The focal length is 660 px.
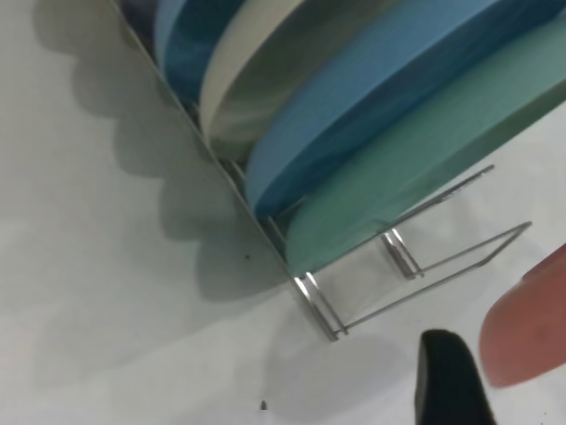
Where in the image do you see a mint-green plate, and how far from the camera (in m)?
(443,145), 0.233 m

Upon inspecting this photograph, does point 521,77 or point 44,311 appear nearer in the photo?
point 521,77

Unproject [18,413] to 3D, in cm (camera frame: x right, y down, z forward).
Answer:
(-10.4, 7.9, 26.6)

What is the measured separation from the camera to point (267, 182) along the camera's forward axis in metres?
0.282

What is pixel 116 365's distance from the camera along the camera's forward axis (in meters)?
0.295

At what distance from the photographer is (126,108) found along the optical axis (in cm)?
35.0

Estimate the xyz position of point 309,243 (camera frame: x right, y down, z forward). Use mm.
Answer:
(12, 14, 290)

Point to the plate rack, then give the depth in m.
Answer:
(411, 274), 0.424 m

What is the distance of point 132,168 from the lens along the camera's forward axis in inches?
13.29

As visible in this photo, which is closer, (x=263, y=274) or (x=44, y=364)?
(x=44, y=364)

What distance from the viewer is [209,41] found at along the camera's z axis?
0.304 metres

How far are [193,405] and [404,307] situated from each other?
0.534 ft

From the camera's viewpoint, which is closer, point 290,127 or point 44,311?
point 290,127

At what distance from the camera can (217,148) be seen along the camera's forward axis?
334 millimetres

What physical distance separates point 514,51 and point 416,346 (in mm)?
220

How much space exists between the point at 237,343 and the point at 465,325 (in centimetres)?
18.4

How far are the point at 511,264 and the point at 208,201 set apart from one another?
10.48 inches

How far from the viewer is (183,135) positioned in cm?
36.4

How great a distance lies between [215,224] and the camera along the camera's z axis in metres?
0.354
